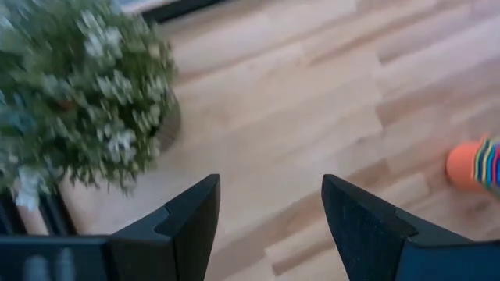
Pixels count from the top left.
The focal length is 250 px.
> Q: lateral offset of the measuring cups at <475, 163> from the end effector's fingertips. Answer in inches.
12.1 in right
> Along the approach axis only, how far from the fingertips to the measuring cups at <475, 163> (inches)?
9.1 in
